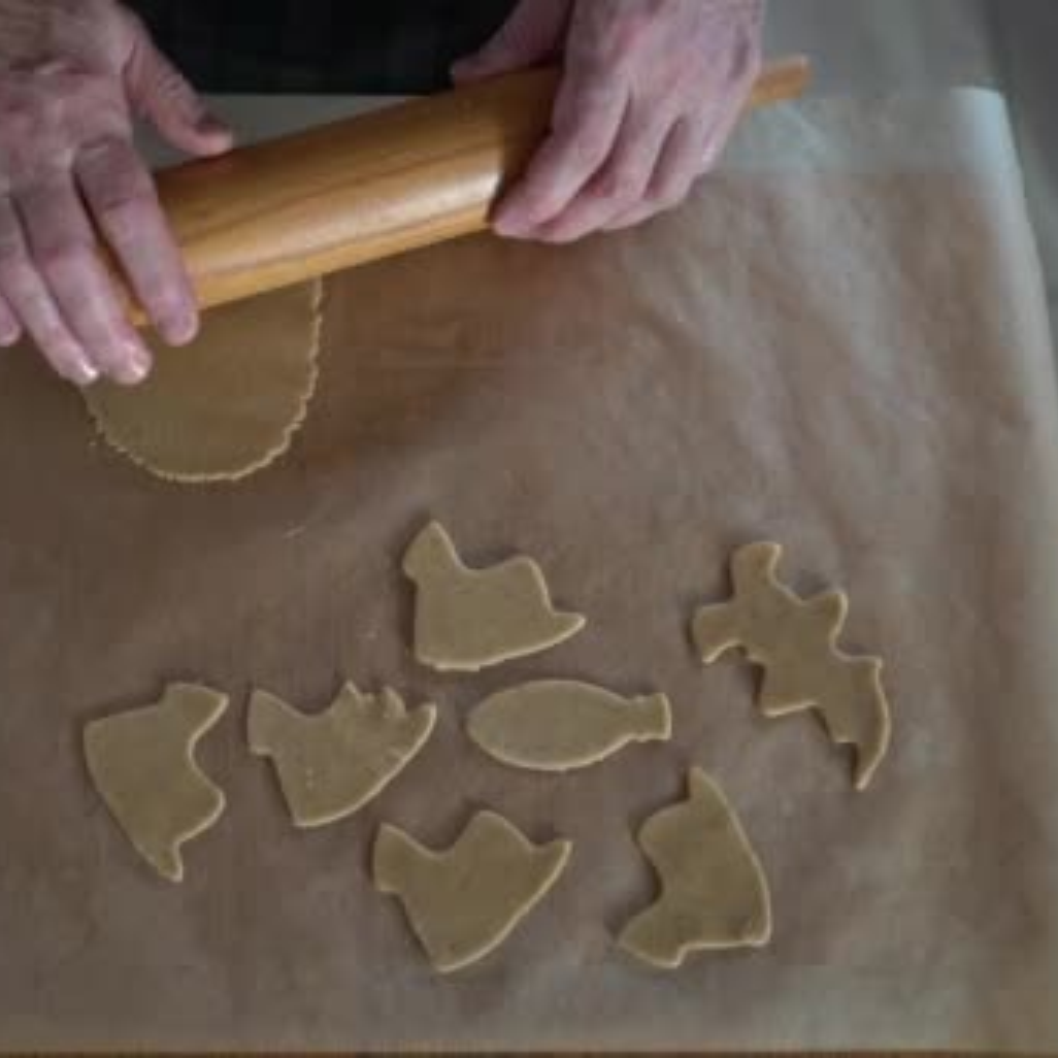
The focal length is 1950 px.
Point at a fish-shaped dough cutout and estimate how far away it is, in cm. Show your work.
Position in the image: (564, 725)
Edge pixels: (468, 728), (666, 719)
Size in pixels = sqrt((666 - 468)^2 + (728 - 719)^2) = 198 px
True size: about 8.1 cm
Depth = focal length * true size / size in pixels = 1950 * 8.1 / 198 = 79.8 cm
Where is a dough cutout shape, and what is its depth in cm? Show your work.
Position in the image: (799, 657)
Edge pixels: (728, 561), (883, 759)
Size in pixels = sqrt((883 - 728)^2 + (759 - 561)^2) = 251 px
True size: about 10.3 cm
Depth = focal length * true size / size in pixels = 1950 * 10.3 / 251 = 80.0 cm
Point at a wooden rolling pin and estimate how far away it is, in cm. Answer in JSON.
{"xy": [317, 199], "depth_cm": 79.0}
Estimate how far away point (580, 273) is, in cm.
87.0
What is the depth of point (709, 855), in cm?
77.4
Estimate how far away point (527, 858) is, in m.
0.778
